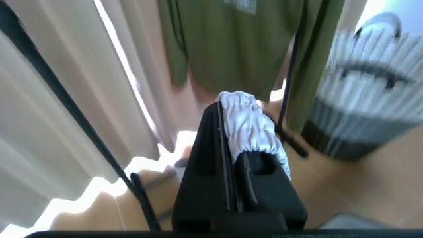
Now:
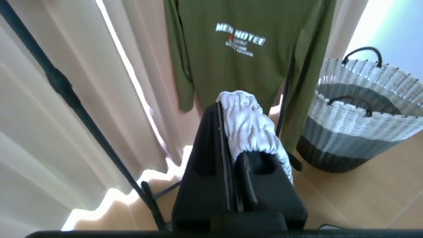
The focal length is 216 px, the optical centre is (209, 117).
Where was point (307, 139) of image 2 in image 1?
[315, 123]
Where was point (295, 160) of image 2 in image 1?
[300, 148]
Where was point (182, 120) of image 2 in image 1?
[175, 99]
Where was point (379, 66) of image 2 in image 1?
[396, 40]
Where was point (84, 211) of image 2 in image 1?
[64, 201]
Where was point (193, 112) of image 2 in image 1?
[188, 92]
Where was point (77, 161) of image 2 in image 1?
[54, 143]
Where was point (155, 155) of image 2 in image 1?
[145, 140]
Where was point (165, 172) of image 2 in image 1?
[156, 159]
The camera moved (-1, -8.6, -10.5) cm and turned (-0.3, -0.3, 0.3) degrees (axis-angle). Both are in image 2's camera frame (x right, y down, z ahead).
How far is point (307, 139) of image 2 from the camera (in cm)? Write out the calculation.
Same point in image 1: (315, 123)
Lens distortion: small
Without the rotation = (315, 123) rotated by (0.3, 0.3, -0.3) degrees = (316, 121)
Shift in y = 121 - 139 = -18 px
Pixels from centre = 121 - 117 = 4 px
Depth = (focal length · move down - pixels from centre · move ahead) / shift = (216 · (-8.6) - 4 · (-10.5)) / (-18) = (-1857.6 - (-42)) / (-18) = -1815.6 / (-18) = 100.9 cm
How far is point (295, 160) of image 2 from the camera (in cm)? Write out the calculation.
Same point in image 1: (300, 148)
Lens distortion: small
Without the rotation = (300, 148) rotated by (0.3, 0.3, -0.3) degrees = (301, 146)
Shift in y = 146 - 160 = -14 px
Pixels from centre = 146 - 117 = 29 px
Depth = (focal length · move down - pixels from centre · move ahead) / shift = (216 · (-8.6) - 29 · (-10.5)) / (-14) = (-1857.6 - (-304.5)) / (-14) = -1553.1 / (-14) = 110.9 cm
